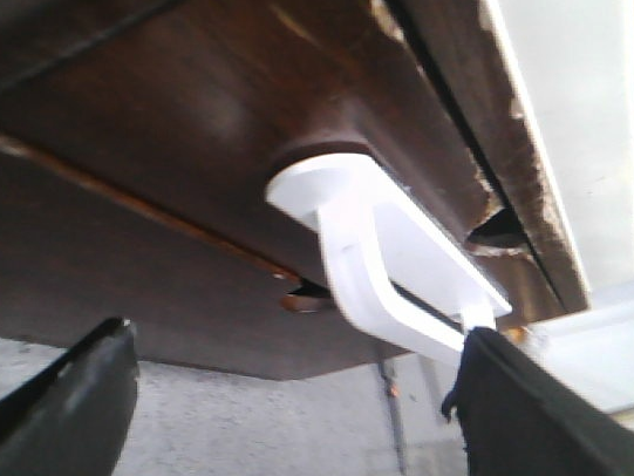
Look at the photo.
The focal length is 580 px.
1. point <250, 17> or point <185, 427> nearer to camera
a) point <250, 17>
b) point <185, 427>
a) point <250, 17>
2. distance from camera to point <121, 427>?
a) 10.6 centimeters
b) 19.8 centimeters
a) 10.6 centimeters
3. What depth would a depth sensor at the camera report for point <599, 13>?
a) 7.3 centimeters
b) 12.1 centimeters
c) 33.8 centimeters
d) 20.3 centimeters
b) 12.1 centimeters
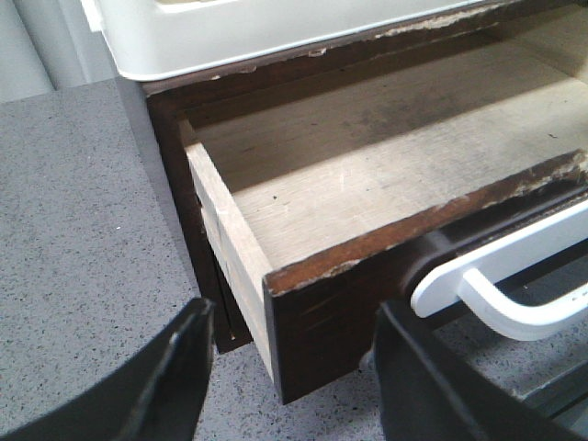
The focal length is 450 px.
4. point <33, 144> or point <442, 288> nearer to camera
a) point <33, 144>
b) point <442, 288>
b) point <442, 288>
5. distance from camera to point <512, 209>?
a) 16.8 centimeters
b) 36.7 centimeters
a) 16.8 centimeters
6. What depth would a depth sensor at the camera report for point <450, 107>?
a) 8.2 centimeters
b) 16.8 centimeters
c) 34.5 centimeters
c) 34.5 centimeters
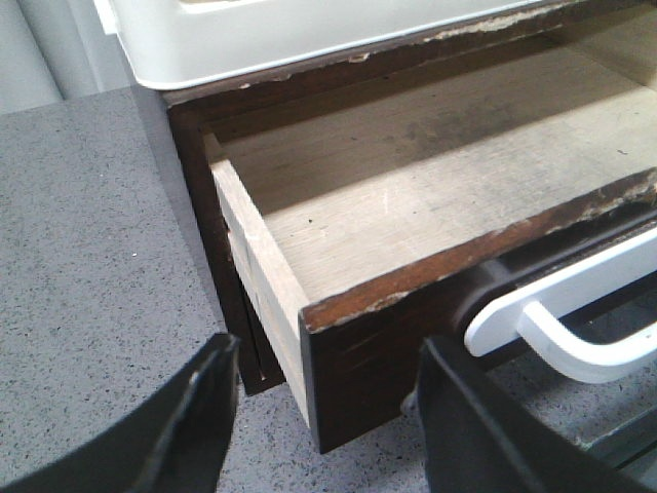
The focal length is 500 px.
7. point <412, 136> or point <409, 346> nearer to camera
a) point <412, 136>
b) point <409, 346>
b) point <409, 346>
8. distance from camera to point <505, 432>?
a) 7.5 centimeters
b) 2.0 centimeters
c) 3.9 centimeters
d) 14.5 centimeters
a) 7.5 centimeters
9. What depth would a depth sensor at the camera report for point <240, 378>?
a) 16.8 centimeters
b) 31.6 centimeters
b) 31.6 centimeters
